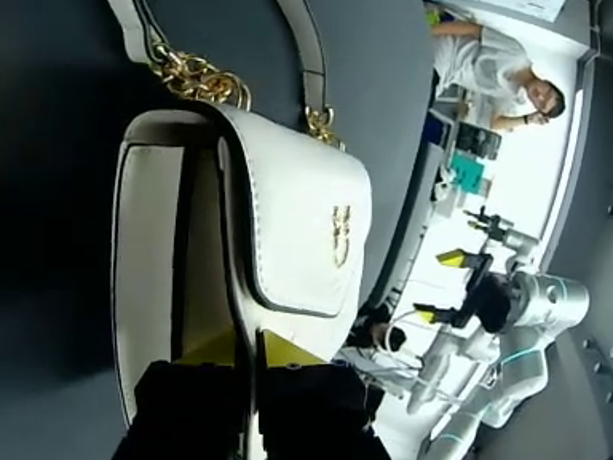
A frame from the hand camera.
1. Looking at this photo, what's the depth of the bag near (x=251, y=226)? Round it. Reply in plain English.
Around 10 centimeters.
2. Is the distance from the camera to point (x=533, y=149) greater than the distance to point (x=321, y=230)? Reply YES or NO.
YES
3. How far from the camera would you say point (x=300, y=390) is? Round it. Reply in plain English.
8 centimeters from the camera.
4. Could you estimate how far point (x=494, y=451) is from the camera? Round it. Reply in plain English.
It's about 367 centimeters away.
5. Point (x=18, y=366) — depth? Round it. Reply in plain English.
Approximately 10 centimeters.
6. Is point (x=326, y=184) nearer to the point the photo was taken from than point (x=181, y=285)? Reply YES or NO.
NO
